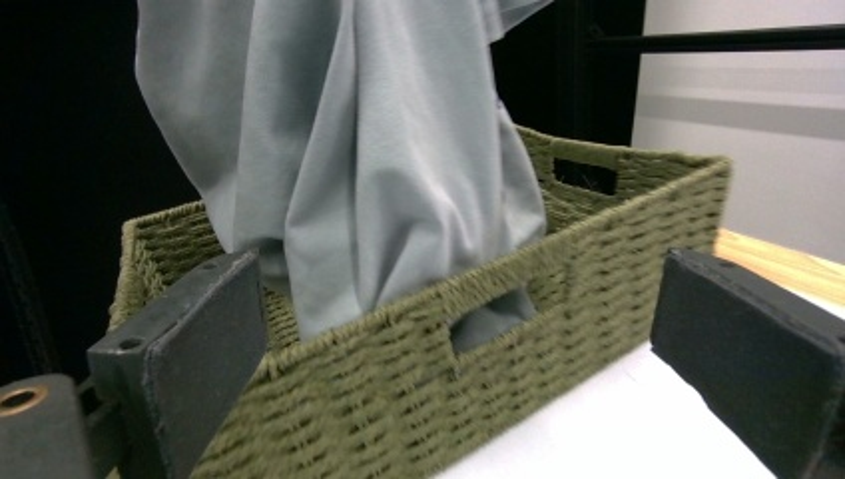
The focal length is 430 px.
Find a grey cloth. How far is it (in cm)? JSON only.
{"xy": [329, 114], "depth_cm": 18.6}
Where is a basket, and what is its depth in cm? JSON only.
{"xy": [367, 404], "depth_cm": 20.4}
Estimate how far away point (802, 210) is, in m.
1.196
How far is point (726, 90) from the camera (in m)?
1.266
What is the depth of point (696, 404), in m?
0.261
